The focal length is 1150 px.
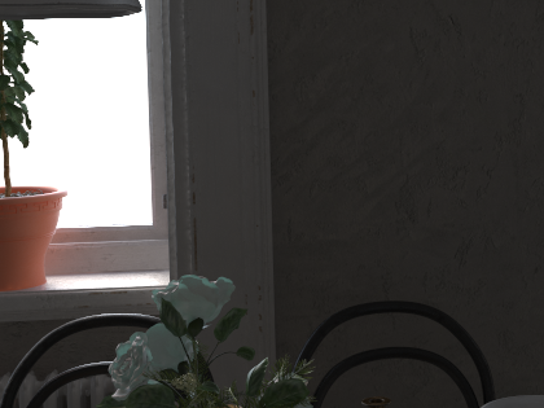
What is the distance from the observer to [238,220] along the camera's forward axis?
7.76ft

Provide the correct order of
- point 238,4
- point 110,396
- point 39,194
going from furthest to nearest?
point 39,194 > point 238,4 > point 110,396

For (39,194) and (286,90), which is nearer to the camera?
(286,90)

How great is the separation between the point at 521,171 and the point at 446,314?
36 centimetres

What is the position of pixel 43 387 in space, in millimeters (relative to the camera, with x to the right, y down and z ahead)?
(-413, 335, 2220)

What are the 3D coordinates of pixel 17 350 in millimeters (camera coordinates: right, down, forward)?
(-550, 318, 2654)

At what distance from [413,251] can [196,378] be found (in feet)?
3.54

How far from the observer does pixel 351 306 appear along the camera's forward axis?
2259mm

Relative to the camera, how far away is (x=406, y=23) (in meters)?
2.34

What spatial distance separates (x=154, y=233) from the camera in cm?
280

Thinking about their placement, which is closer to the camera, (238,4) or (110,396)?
(110,396)

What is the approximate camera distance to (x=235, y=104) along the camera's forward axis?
2336mm

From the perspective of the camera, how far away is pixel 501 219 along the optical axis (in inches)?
94.1

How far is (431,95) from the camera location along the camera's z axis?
236 cm

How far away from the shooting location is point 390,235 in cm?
239

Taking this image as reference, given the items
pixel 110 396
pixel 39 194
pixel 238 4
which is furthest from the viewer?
pixel 39 194

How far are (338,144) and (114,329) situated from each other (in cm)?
68

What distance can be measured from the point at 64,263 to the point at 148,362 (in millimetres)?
1510

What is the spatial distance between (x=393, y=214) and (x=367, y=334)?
0.26 m

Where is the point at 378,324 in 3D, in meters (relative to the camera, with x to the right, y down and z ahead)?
(0.22, 0.25, 2.42)

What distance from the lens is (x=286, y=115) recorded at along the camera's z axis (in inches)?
93.1

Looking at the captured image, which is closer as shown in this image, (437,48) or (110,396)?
(110,396)

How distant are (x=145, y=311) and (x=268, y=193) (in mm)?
455
